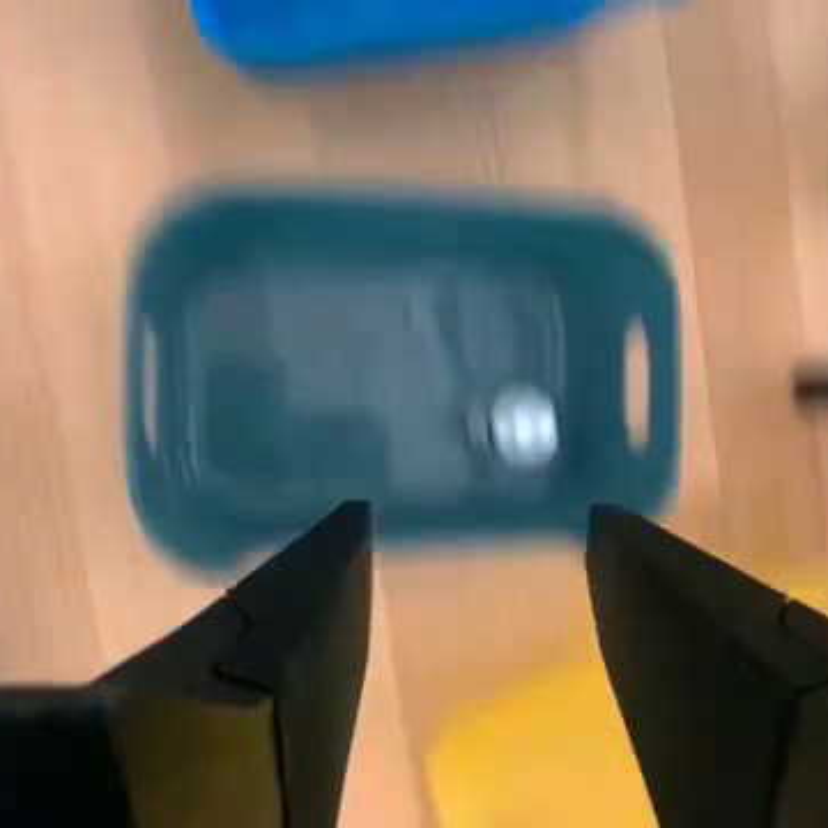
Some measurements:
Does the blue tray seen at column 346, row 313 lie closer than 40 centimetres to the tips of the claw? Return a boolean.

true

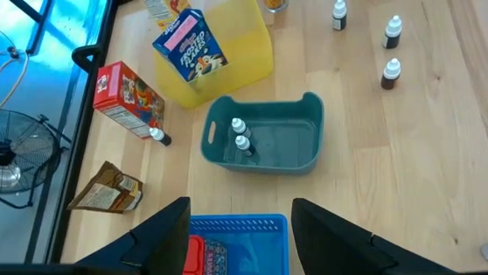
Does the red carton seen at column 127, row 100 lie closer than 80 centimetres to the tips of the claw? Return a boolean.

true

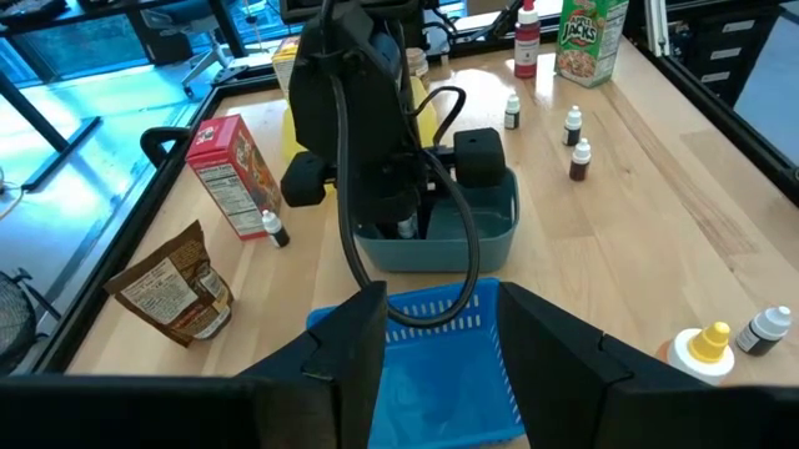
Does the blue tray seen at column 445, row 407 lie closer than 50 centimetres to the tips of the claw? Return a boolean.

true

